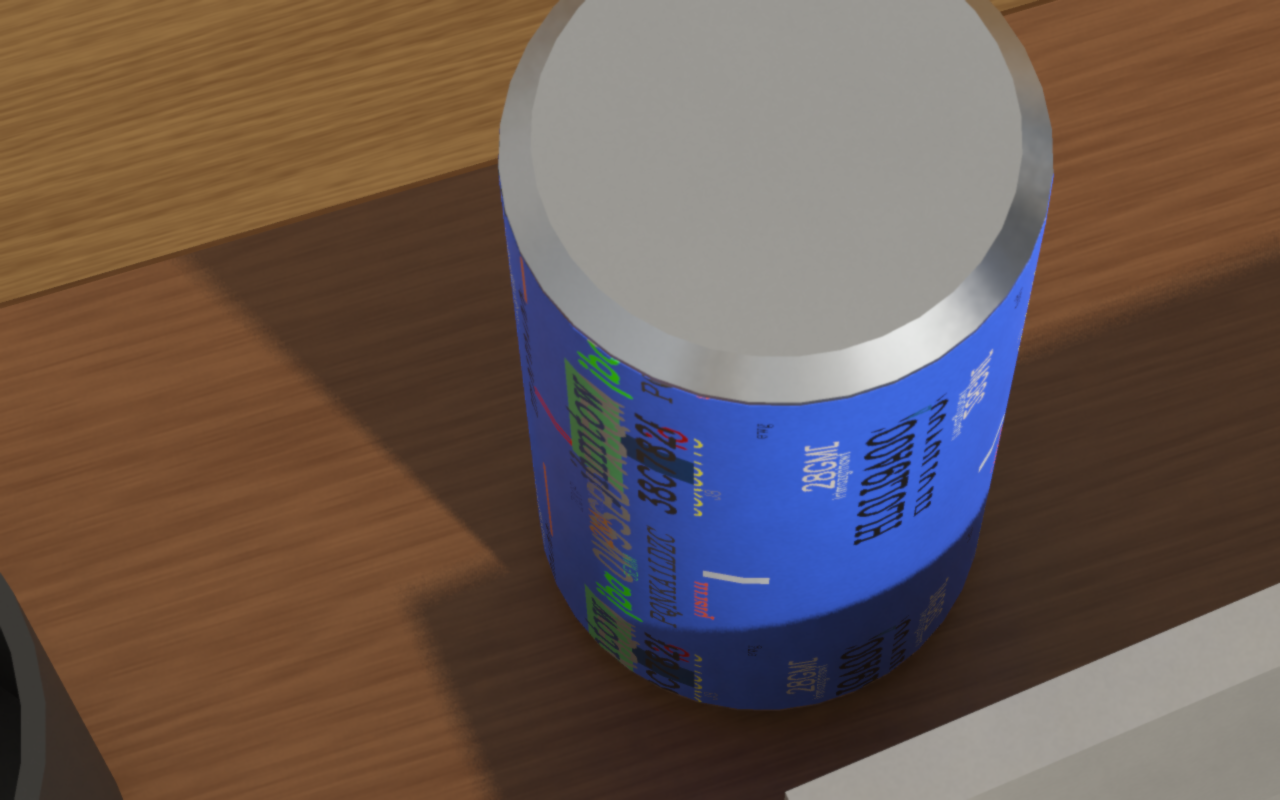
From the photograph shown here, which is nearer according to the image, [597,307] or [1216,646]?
[597,307]

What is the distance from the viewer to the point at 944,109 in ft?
1.310

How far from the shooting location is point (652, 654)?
483 millimetres

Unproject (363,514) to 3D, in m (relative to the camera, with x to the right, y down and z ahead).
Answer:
(-0.042, 0.017, 0.511)

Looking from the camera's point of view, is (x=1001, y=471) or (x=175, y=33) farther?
(x=175, y=33)

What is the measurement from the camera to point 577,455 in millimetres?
433

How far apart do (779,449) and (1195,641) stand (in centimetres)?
6.2

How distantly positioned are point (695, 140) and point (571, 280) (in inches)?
0.90

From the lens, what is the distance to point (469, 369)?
0.521m

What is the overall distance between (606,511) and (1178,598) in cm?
10.6

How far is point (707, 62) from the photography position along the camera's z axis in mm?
402

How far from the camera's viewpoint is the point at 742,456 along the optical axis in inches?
15.92

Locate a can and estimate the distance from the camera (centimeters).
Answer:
[769,323], 38.9 centimeters

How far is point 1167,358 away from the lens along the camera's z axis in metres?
0.520

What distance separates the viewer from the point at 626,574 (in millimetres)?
458

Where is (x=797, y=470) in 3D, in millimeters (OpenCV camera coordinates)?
(19, 9, 408)

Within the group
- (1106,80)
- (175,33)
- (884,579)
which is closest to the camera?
(884,579)

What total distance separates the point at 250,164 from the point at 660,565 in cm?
115.1
